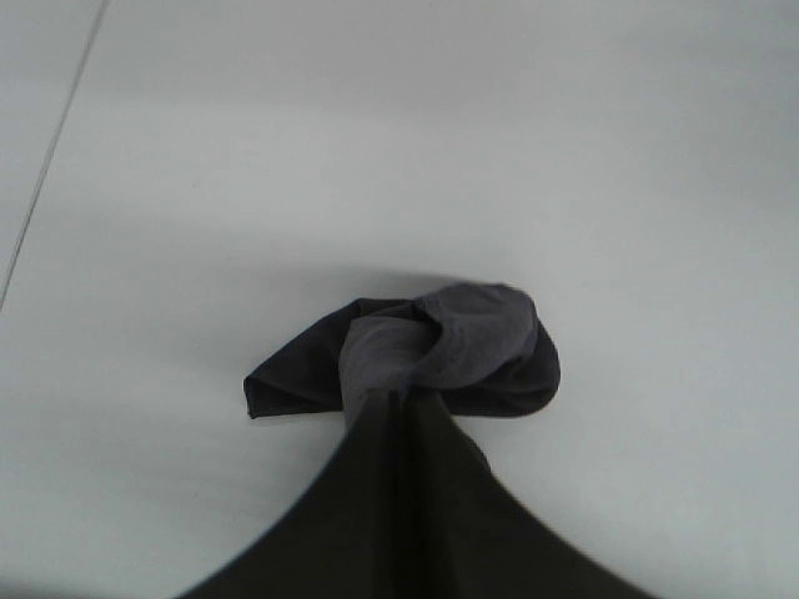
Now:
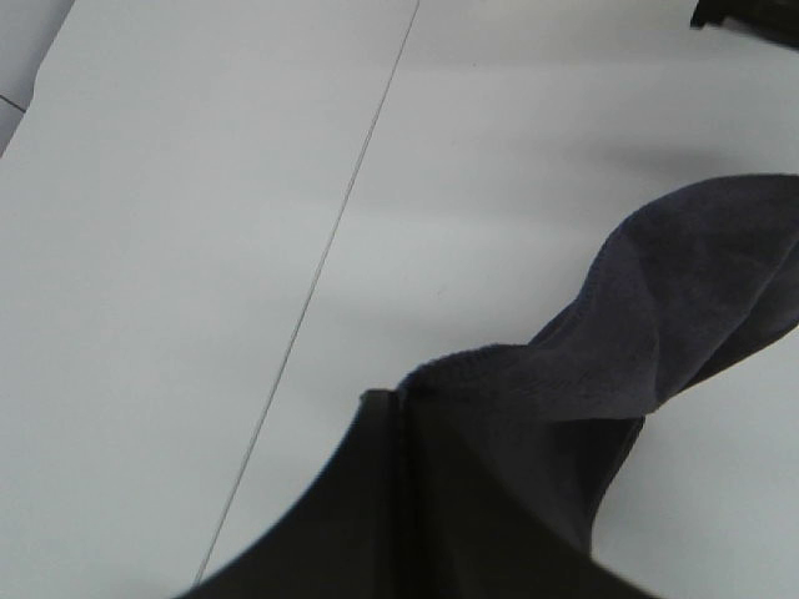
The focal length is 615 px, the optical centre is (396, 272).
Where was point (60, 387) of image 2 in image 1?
out of view
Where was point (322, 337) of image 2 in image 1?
[62, 241]
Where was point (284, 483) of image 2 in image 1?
[21, 411]
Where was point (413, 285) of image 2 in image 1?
[172, 177]
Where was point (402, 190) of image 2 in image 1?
[155, 67]
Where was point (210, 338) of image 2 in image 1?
out of view
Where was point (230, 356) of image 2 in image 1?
out of view
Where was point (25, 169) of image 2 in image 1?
out of view
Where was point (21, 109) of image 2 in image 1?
out of view
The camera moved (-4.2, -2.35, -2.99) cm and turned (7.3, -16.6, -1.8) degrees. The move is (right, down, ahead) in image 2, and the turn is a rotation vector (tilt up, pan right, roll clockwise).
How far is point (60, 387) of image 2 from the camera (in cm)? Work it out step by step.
Match in image 1: out of view, so can't triangulate
Depth ≈ 66.2 cm
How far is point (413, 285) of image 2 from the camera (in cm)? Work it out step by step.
Match in image 1: (172, 177)
Lens distortion: small
With the camera's turn undone = (172, 177) rotated by (-7.3, 16.6, 1.8) degrees = (363, 256)
Disparity in x = 363 − 413 = -50 px
Pixels from centre = 363 − 396 = -33 px
Depth = (focal length × move right − pixels from centre × move ahead) / disparity = (615 × (-4.2) − (-33) × (-2.99)) / (-50) = (-2583 − 98.67) / (-50) = -2681.67 / (-50) = 53.6 cm
